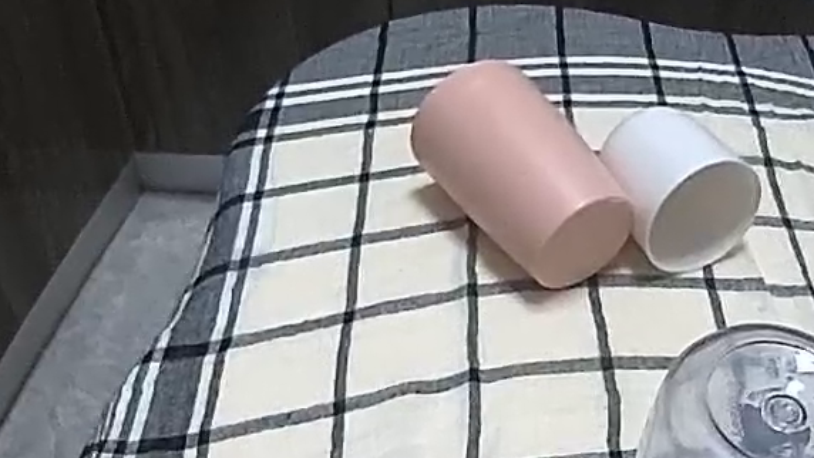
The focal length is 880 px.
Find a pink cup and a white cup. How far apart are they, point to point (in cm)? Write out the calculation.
Pink cup: pixel (495, 140), depth ≈ 40.9 cm
White cup: pixel (693, 192), depth ≈ 39.6 cm
Difference across the image ≈ 9.6 cm
Depth difference = 40.9 − 39.6 = 1.3 cm
Distance = √(difference across the image² + depth difference²) = √(9.6² + 1.3²) = 9.7 cm
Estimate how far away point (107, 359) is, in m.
1.033
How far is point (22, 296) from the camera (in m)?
0.954
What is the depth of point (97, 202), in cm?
109.9
